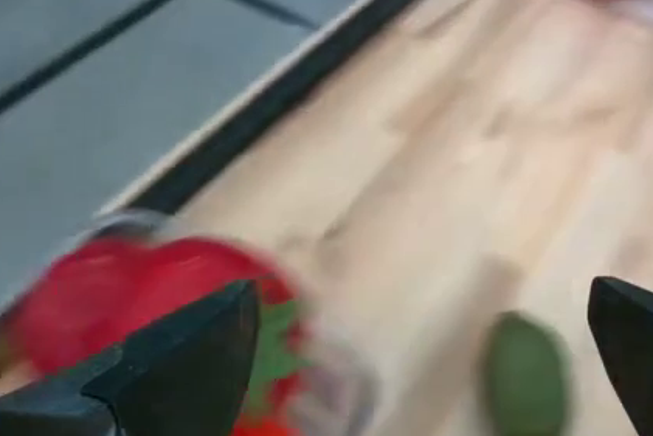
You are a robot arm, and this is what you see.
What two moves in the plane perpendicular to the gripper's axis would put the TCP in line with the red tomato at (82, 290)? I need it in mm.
124 millimeters left; 37 millimeters down
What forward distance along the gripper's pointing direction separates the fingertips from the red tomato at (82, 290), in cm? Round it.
~7 centimeters
